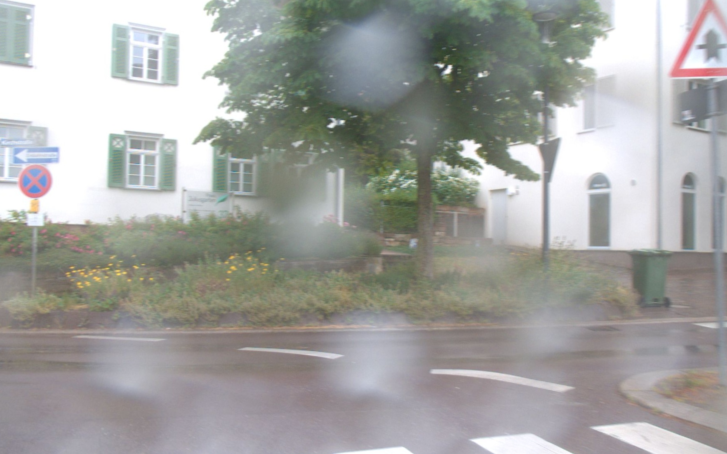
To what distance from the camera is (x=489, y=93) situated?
13363mm

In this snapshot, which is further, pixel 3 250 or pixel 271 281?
pixel 3 250

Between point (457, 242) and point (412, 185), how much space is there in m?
2.79

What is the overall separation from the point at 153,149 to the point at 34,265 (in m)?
4.84

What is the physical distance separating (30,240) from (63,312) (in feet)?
12.9

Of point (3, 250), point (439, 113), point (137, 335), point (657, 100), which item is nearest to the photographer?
point (137, 335)

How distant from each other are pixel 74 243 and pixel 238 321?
5913 millimetres

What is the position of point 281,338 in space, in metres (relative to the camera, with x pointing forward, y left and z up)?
(10.14, 1.25, -1.62)

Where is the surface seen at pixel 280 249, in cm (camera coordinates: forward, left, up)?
(1603, 200, -52)

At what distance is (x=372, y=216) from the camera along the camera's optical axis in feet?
75.0

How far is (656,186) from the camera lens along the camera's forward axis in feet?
67.8

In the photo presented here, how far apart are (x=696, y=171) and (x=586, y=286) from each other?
12.7 m

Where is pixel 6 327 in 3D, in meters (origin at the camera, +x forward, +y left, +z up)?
(10.91, 5.80, -1.56)

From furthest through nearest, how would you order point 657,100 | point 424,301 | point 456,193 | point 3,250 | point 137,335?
point 456,193 > point 657,100 > point 3,250 > point 424,301 > point 137,335

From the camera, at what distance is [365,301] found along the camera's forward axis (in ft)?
36.9

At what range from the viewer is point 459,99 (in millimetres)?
12488

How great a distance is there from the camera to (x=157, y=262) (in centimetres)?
1471

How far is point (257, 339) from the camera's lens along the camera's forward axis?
10.0 metres

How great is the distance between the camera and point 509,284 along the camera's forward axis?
1181 centimetres

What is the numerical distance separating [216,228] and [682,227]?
14702mm

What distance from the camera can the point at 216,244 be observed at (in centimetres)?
1512

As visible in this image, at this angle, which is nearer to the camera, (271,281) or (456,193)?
(271,281)

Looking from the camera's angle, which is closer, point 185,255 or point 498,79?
point 498,79
